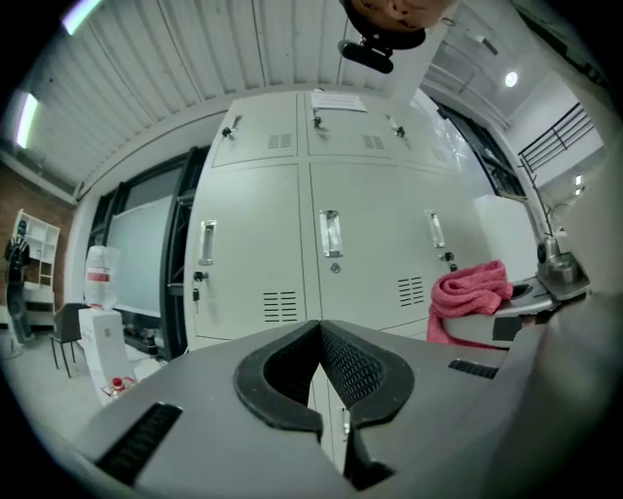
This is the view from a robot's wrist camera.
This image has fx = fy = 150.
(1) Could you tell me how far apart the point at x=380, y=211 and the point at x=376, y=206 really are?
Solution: 1.5 cm.
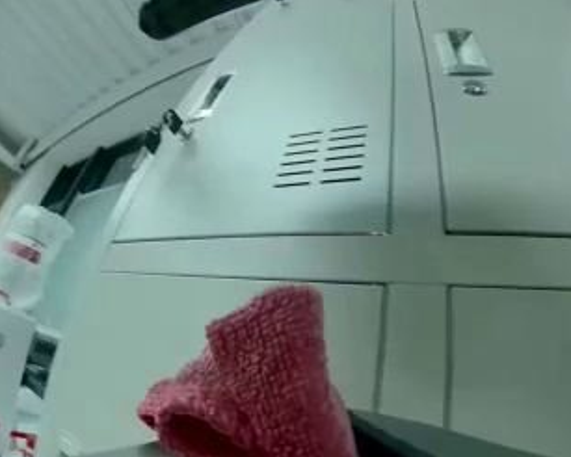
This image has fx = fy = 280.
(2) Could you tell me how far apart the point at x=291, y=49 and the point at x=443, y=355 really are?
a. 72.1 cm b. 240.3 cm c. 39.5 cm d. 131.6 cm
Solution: c
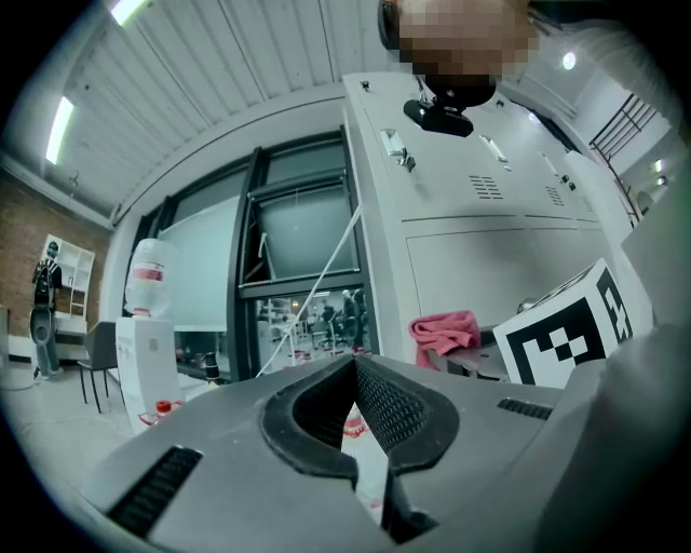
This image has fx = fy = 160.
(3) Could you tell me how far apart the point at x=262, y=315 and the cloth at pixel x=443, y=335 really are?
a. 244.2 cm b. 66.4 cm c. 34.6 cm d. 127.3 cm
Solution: d
